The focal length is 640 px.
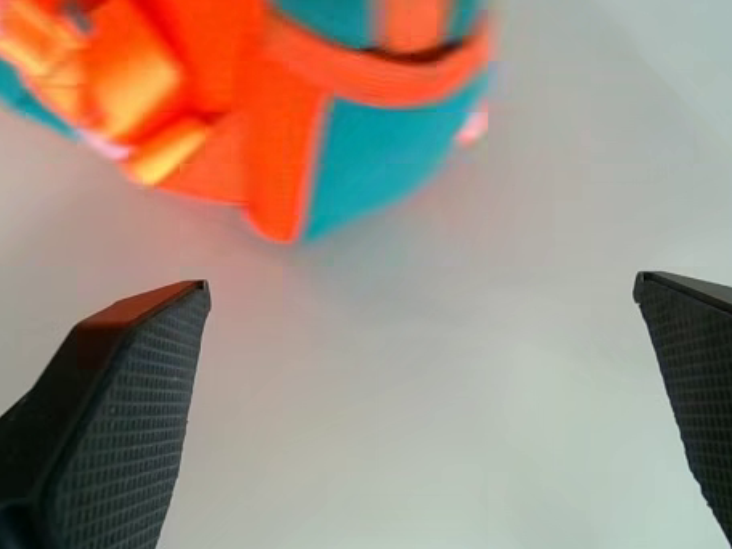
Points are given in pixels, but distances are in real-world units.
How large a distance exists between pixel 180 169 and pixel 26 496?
0.127 metres

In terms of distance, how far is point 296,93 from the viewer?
0.135 metres

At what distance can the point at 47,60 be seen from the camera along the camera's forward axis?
0.150 meters

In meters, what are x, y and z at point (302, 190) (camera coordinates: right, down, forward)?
(-0.017, -0.023, 0.169)

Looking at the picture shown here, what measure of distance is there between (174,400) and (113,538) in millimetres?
22

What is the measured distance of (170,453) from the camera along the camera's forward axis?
3.43 inches

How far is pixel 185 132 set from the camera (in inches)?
6.52

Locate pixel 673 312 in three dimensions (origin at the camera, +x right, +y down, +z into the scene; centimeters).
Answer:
(4.6, 0.6, 9.3)

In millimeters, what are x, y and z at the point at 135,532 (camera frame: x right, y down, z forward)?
(-27, 30, 75)

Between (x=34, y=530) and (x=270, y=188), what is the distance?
0.123 meters

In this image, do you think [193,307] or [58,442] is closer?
[58,442]

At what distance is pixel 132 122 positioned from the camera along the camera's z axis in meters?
0.160

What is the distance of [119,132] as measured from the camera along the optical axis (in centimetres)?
16.1

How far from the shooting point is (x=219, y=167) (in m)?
0.175

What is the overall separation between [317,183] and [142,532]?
0.107 metres

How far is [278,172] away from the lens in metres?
0.165

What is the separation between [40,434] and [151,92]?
0.376 ft

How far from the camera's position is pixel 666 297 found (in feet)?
0.313
